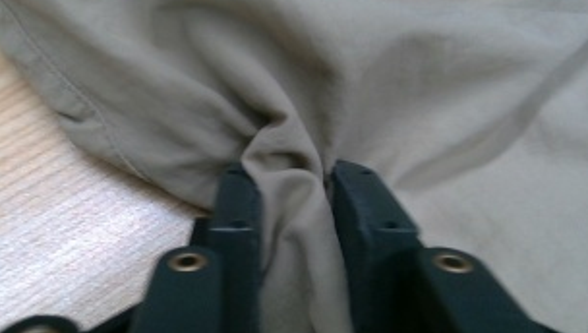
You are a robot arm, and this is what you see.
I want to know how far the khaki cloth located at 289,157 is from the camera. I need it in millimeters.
97 millimeters.

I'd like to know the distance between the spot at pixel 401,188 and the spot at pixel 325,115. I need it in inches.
1.0 inches.

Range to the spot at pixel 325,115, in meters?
0.101 meters.

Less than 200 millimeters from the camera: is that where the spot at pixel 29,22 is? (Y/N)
Y.

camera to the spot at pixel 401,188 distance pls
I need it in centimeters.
10.3 centimeters.

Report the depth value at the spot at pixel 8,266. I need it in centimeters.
9.8 centimeters.

